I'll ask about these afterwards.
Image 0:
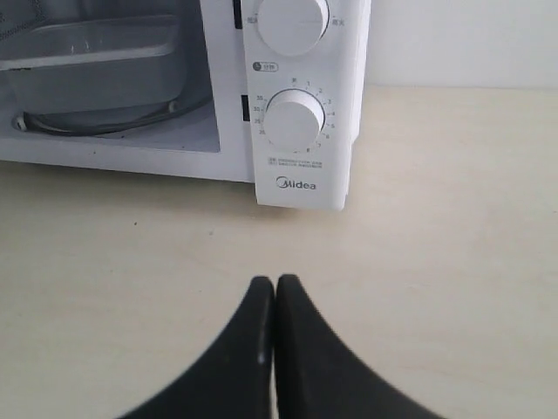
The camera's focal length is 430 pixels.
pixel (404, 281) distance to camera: 34.7 cm
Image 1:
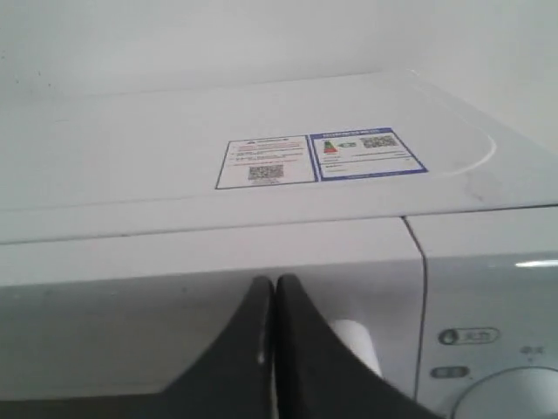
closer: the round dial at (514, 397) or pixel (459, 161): The round dial at (514, 397)
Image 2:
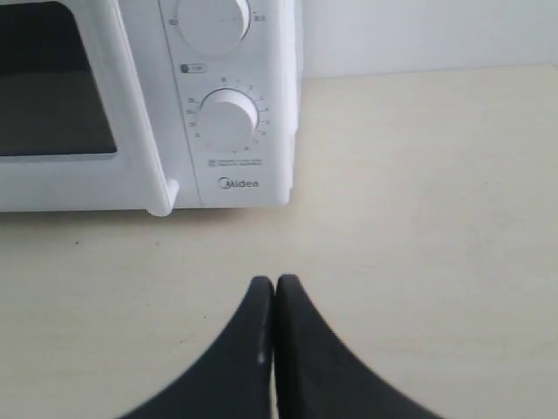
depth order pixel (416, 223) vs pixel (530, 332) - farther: Pixel (416, 223)
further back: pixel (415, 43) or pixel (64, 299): Pixel (415, 43)
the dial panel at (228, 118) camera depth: 32.4 cm
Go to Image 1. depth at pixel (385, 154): 20.2 cm
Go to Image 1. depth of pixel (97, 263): 13.6 cm
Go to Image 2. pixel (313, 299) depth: 33.0 cm
